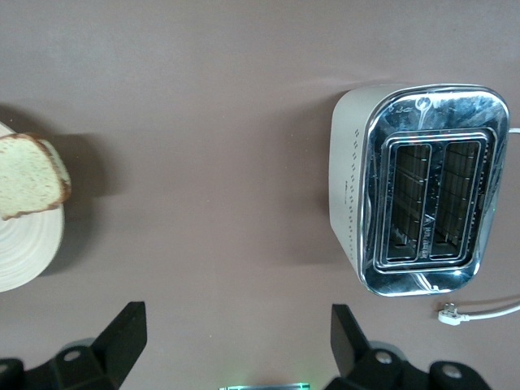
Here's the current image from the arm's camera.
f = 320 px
The displacement from the fingertips to the toaster seen at column 418, row 152 in the end-effector frame is 0.183 meters right, 0.087 meters up and 0.187 meters forward.
The sideways and vertical offset from the gripper's axis to the bread seen at column 35, row 180 is 0.321 meters left and 0.048 meters up.
Along the gripper's pointing direction, the bread seen at column 35, row 180 lies ahead of the fingertips by 0.306 meters.
